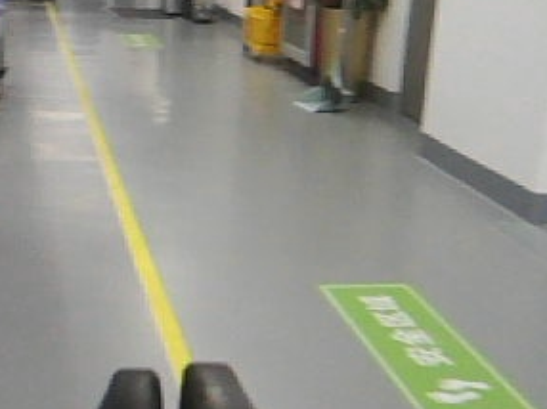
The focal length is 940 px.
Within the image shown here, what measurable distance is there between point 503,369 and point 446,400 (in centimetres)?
24.8

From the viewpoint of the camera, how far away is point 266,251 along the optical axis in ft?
9.87

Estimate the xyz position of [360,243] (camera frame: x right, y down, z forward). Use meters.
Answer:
(0.284, 0.129, 3.157)

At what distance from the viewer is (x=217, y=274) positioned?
276.8 centimetres

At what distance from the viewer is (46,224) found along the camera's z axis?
3.07 meters

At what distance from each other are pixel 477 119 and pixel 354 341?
5.679 ft

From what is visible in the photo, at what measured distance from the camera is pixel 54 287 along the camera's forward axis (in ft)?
8.46

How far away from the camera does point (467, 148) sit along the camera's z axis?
3967 mm

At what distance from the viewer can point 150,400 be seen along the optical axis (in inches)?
4.08

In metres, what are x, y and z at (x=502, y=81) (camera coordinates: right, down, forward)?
(0.861, -0.470, 3.716)

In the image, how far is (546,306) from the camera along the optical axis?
2780mm

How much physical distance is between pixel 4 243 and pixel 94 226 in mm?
336

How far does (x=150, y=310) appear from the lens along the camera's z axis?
248.2 cm

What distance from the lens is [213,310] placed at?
2628 mm

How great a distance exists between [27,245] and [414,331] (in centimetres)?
118.2

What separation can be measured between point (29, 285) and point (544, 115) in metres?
1.93

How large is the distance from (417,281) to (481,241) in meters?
0.51

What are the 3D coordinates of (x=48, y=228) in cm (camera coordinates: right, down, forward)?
(-72.8, 7.8, 302.8)
